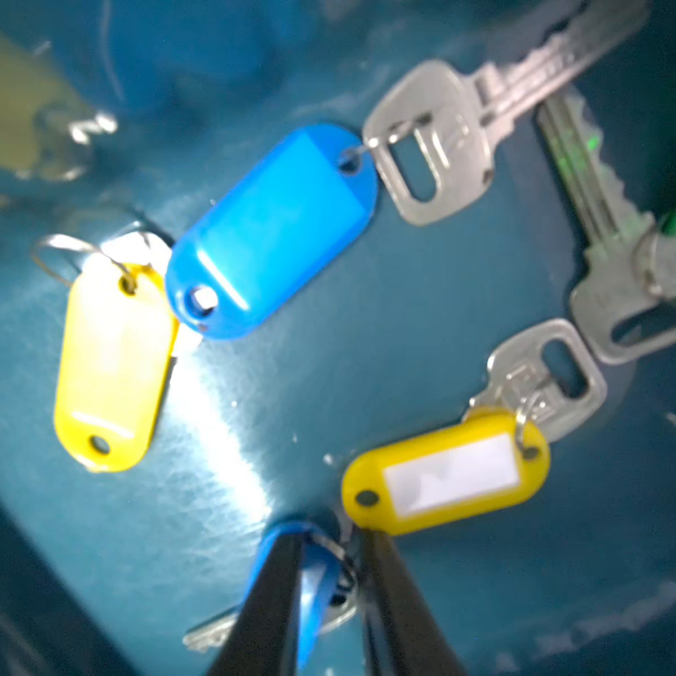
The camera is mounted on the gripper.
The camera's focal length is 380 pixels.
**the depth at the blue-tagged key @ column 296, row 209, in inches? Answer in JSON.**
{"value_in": 2.8}

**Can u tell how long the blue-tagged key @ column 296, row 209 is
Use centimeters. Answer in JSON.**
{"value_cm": 4.2}

